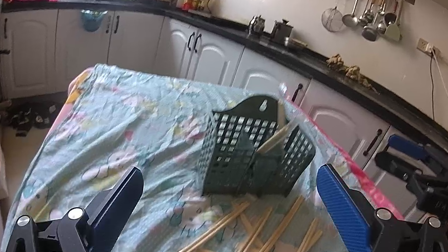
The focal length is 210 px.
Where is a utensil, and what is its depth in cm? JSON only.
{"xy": [349, 19], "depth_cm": 112.5}
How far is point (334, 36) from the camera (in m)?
1.236
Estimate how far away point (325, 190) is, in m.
0.101
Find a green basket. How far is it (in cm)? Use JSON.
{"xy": [230, 167], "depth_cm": 31.4}
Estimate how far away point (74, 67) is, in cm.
119.2
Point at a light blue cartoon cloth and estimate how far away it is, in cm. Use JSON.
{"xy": [127, 118], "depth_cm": 44.4}
